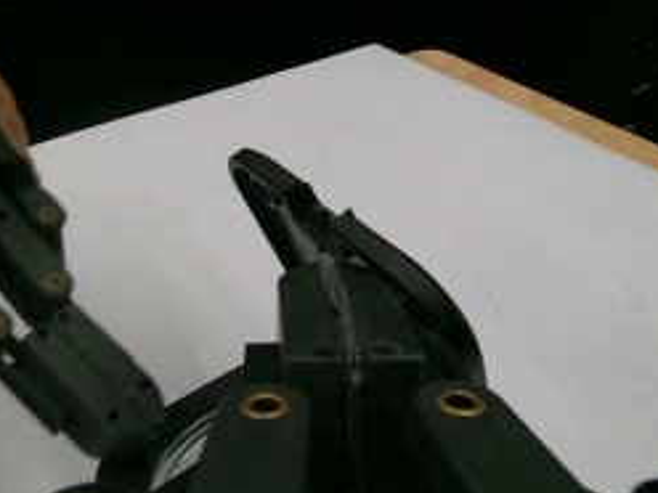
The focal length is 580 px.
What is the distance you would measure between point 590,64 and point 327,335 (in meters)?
1.486

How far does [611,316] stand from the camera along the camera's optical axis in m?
0.302

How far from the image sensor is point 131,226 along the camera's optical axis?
0.358m

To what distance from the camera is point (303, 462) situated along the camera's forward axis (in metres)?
0.060

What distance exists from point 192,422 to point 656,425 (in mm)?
204

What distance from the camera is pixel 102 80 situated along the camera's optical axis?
2.376 ft

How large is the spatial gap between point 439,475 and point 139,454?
0.353 feet

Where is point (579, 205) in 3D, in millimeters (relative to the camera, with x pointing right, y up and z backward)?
(155, 25, -375)

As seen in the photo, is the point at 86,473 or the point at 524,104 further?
the point at 524,104

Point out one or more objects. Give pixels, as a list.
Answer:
- upright lid (285, 205)

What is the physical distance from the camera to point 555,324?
11.70 inches

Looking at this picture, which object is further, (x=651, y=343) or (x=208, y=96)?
(x=208, y=96)

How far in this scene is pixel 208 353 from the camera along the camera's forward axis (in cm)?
28.1

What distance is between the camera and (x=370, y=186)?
39.3 centimetres

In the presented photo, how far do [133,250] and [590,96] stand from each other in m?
1.399

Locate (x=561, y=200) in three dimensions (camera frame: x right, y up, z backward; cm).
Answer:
(14.5, 2.9, -37.9)

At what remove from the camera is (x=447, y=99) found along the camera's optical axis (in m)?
0.489

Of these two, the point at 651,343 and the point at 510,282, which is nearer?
the point at 651,343
